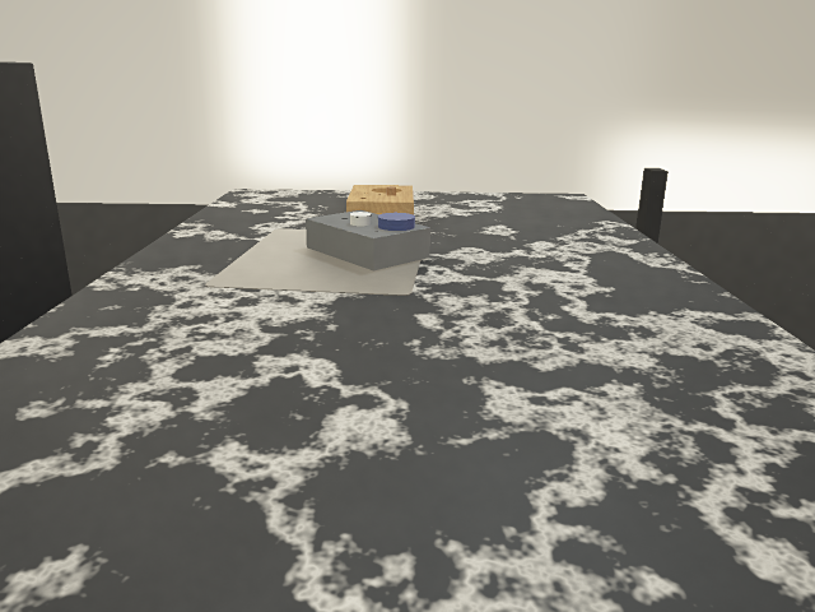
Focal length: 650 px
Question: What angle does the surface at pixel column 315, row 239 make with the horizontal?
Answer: roughly 90 degrees

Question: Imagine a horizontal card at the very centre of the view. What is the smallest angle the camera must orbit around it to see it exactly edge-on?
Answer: roughly 20 degrees

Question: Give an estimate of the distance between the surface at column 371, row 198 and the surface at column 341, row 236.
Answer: roughly 258 millimetres

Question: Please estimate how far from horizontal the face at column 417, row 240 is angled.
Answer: roughly 90 degrees

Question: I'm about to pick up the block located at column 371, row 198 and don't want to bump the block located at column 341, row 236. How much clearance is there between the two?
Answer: roughly 117 millimetres

